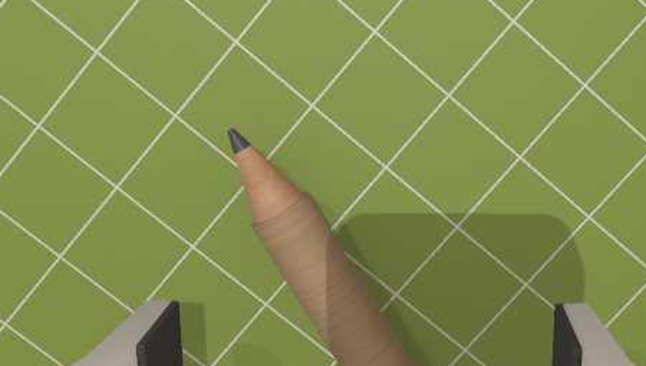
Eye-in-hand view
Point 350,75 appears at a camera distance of 147 mm.
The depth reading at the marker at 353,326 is 146 mm.
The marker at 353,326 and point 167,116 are 56 mm apart.
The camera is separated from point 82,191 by 158 mm.
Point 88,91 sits 153 mm from the camera.
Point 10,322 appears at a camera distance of 167 mm.
